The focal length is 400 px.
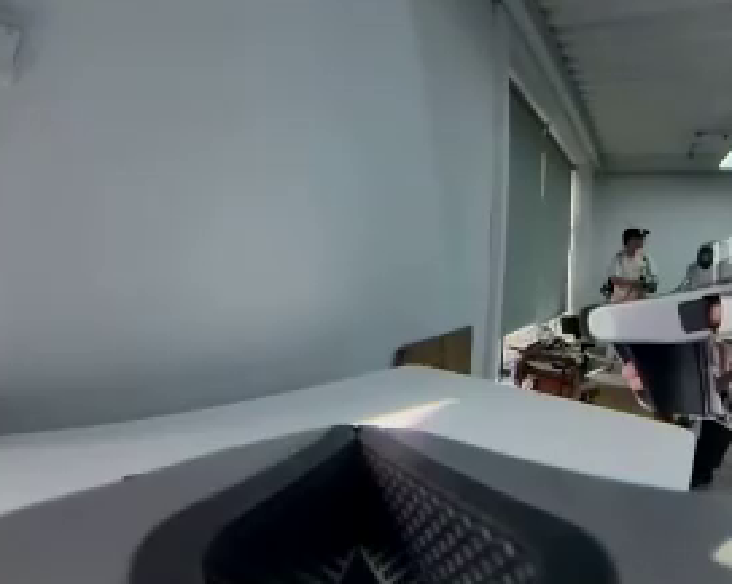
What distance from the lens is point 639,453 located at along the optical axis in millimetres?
512

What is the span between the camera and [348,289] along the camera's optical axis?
43.36 inches

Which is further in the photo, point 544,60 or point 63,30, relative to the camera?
point 544,60

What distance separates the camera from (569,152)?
3.879 metres

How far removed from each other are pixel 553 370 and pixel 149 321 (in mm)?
2410

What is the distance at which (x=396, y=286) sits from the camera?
4.260ft

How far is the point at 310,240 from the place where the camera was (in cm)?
95.4

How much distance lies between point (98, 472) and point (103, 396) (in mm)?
245

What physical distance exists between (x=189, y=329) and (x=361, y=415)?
0.352 metres

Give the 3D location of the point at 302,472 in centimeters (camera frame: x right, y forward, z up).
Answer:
(-1.5, 9.3, -4.3)

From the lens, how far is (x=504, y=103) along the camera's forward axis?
1.943 meters

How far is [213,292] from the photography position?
759mm

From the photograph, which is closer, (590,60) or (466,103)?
(466,103)

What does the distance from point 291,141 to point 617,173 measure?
456.3 cm

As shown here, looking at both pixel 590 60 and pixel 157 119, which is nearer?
pixel 157 119

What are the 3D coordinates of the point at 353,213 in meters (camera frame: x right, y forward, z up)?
(-0.033, 1.075, 0.211)

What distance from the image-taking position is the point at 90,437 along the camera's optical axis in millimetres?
465

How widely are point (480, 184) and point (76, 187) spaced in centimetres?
167.4

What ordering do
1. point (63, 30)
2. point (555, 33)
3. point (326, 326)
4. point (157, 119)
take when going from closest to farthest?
point (63, 30) → point (157, 119) → point (326, 326) → point (555, 33)

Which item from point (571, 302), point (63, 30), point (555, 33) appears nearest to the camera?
point (63, 30)

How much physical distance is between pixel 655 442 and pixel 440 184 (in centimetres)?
114.4

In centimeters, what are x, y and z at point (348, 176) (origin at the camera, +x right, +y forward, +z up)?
(-4.6, 103.6, 30.7)

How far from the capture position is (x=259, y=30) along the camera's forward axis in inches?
28.61
